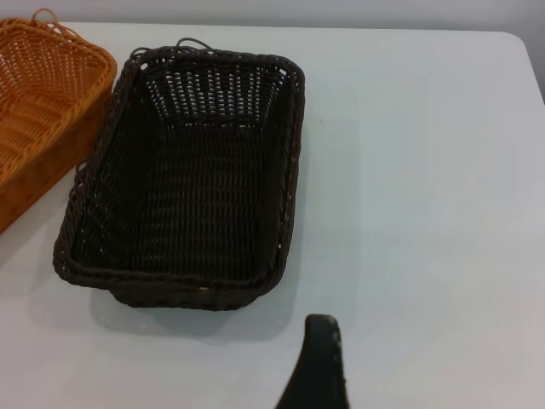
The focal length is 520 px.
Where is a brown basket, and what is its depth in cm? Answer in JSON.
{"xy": [179, 219], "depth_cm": 56.6}
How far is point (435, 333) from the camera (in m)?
0.486
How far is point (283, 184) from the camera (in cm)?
47.4
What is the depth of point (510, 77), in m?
0.675
